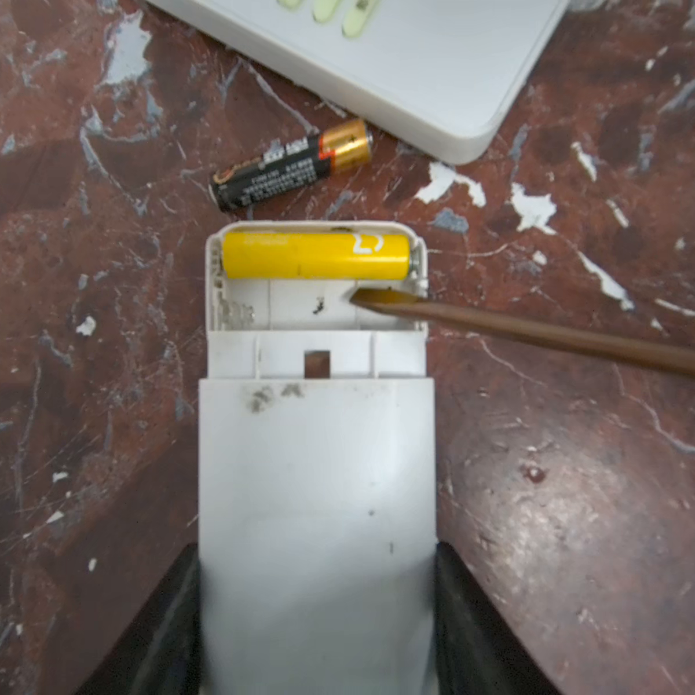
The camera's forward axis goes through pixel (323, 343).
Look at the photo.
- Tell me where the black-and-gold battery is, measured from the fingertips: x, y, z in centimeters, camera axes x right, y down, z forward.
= (-0.8, -9.4, 0.4)
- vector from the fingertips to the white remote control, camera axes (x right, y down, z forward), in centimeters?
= (-0.1, -2.6, -1.1)
